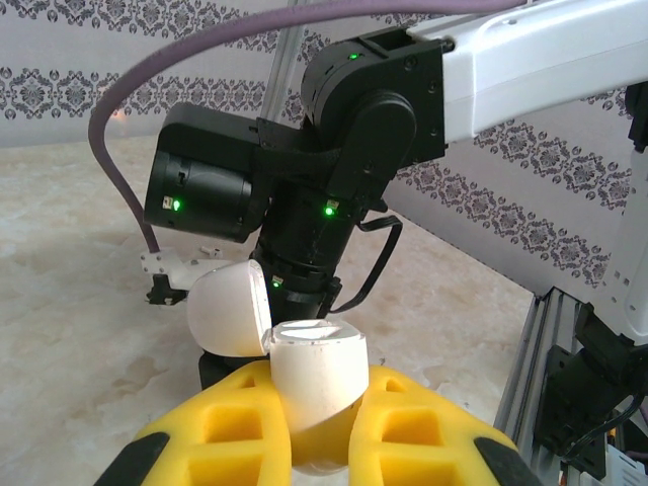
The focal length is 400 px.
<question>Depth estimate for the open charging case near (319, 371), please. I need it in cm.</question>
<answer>The depth is 7.3 cm.</answer>
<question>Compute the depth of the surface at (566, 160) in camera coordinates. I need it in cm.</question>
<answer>I'd estimate 67.8 cm.</answer>
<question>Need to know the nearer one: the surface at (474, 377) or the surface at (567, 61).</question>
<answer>The surface at (567, 61) is nearer.</answer>
